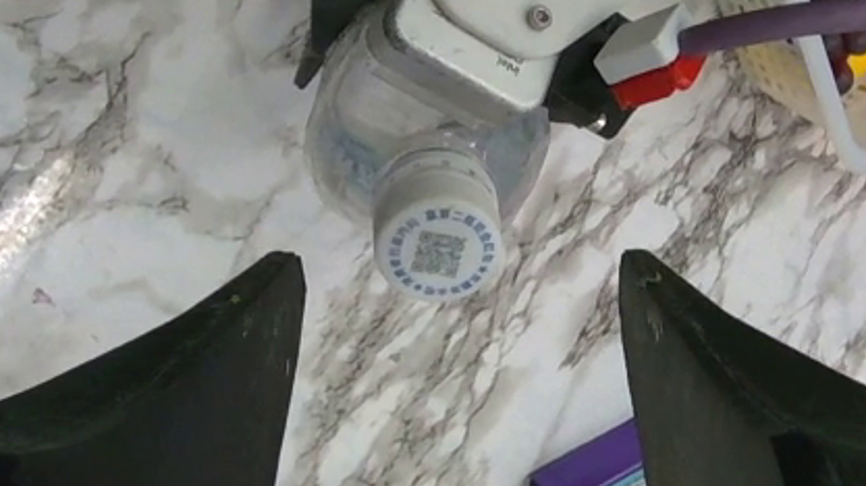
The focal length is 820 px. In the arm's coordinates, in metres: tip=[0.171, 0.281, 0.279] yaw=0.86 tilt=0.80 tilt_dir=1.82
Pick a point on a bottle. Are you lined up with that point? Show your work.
Bottle: pixel (437, 181)
Going straight down, the gripper lands at: (372, 214)
Gap right in the image ≈ 0.015 m
Gap up in the image ≈ 0.006 m
Image right, in the arm's axes = (cos(yaw), sin(yaw)) = (cos(0.86), sin(0.86)) = (0.652, 0.758)
Image up, in the arm's axes = (-sin(yaw), cos(yaw)) = (-0.758, 0.652)
Move = gap right × image right + gap up × image up = 0.015 × (0.652, 0.758) + 0.006 × (-0.758, 0.652) = (0.005, 0.015) m
Target = tip + move = (0.171, 0.281) + (0.005, 0.015) = (0.176, 0.296) m
Length of the move = √(0.005² + 0.015²) = 0.016 m
Lined up (within 0.02 m)? 0.016 < 0.02, so yes
